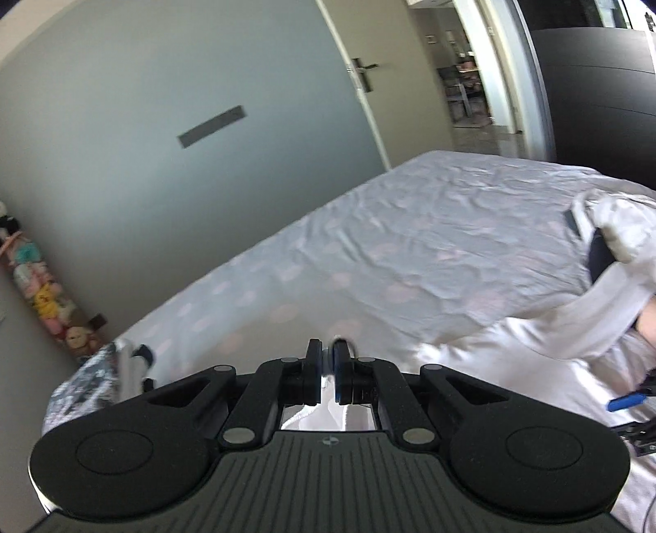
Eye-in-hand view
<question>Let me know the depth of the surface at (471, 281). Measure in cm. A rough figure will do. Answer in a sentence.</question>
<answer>In camera coordinates, the surface at (471, 281) has a depth of 58 cm.</answer>
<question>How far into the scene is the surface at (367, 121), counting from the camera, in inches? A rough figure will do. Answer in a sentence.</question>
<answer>The surface at (367, 121) has a depth from the camera of 76 in.</answer>
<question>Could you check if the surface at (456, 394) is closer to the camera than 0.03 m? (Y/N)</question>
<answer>N</answer>
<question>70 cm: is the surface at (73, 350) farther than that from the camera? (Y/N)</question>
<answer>Y</answer>
